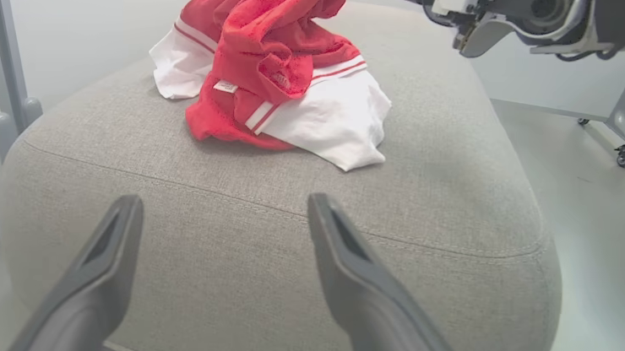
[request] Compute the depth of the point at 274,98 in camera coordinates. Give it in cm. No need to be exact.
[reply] Around 34 cm.
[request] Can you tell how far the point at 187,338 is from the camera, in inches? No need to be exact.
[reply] Around 15 in.
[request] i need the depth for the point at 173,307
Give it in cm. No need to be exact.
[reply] Around 37 cm.
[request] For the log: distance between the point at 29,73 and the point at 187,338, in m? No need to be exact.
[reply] Around 0.56 m.
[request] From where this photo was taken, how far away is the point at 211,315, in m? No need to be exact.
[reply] Around 0.36 m.
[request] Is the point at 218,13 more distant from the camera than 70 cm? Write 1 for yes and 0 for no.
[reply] 0
